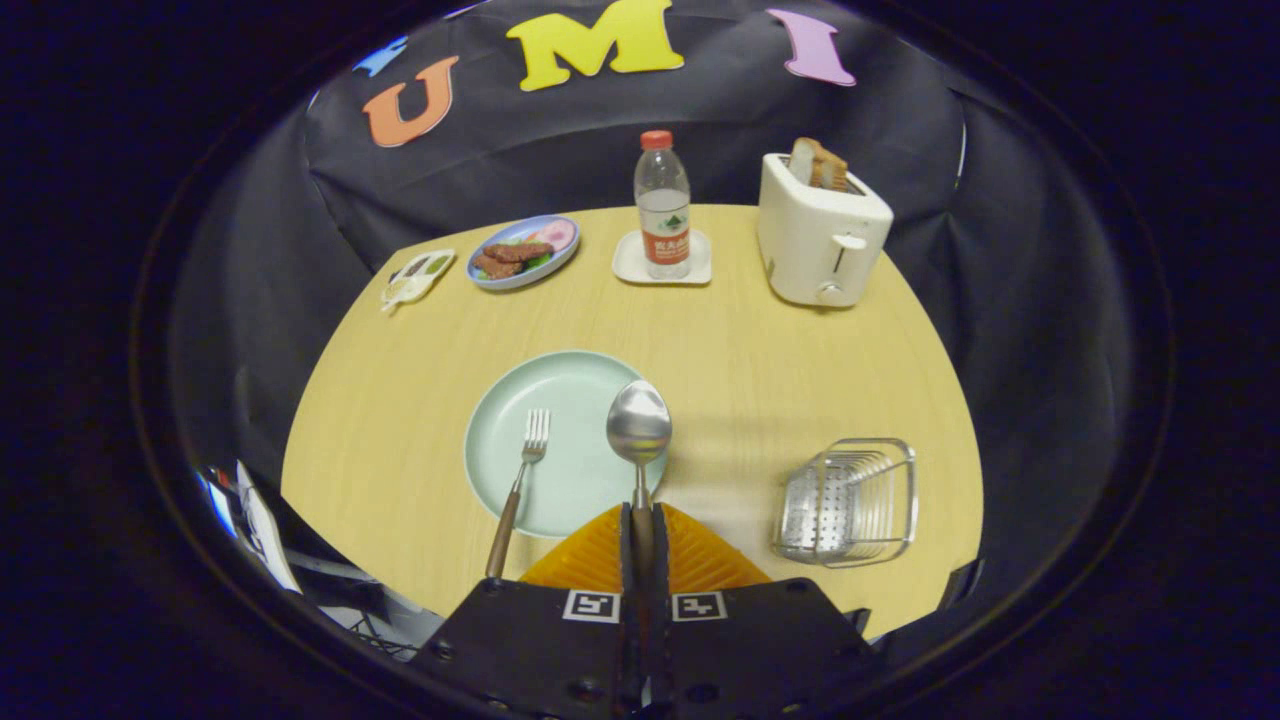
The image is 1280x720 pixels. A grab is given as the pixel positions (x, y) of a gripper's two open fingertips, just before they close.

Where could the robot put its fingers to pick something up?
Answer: [[496, 509], [540, 538]]

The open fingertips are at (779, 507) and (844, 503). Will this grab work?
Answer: Yes

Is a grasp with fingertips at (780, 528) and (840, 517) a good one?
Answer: Yes

